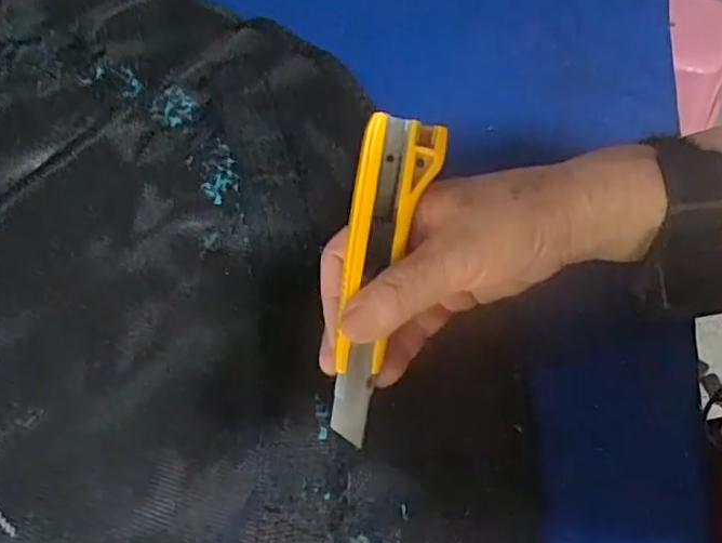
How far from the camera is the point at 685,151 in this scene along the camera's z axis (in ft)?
1.05

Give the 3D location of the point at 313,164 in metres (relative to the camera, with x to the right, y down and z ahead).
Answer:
(-0.030, -0.067, 0.398)

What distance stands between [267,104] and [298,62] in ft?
0.14

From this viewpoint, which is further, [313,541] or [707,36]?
[707,36]

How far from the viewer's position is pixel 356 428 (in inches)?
12.29

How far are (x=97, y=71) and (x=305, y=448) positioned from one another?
32.4 cm

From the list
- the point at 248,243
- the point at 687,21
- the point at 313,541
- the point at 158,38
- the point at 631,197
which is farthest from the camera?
the point at 687,21

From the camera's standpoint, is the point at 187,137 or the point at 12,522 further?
the point at 187,137

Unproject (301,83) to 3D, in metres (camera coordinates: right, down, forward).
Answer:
(-0.042, -0.131, 0.443)

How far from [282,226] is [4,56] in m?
0.30

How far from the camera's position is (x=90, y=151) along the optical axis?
0.42 meters

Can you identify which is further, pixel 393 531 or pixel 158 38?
pixel 158 38

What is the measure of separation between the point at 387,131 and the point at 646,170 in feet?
0.43

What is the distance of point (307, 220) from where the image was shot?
15.07 inches

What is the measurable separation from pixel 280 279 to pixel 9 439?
0.527 feet

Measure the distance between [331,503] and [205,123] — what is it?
10.18 inches

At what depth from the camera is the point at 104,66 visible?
0.47 metres

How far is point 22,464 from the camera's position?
317mm

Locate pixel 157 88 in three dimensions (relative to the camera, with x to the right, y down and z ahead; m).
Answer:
(-0.145, -0.131, 0.453)

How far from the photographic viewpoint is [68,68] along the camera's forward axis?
473 millimetres

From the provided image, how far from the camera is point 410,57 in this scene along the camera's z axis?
2.518ft

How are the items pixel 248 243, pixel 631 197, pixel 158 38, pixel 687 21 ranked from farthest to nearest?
pixel 687 21 → pixel 158 38 → pixel 248 243 → pixel 631 197

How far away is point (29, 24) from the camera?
0.50m
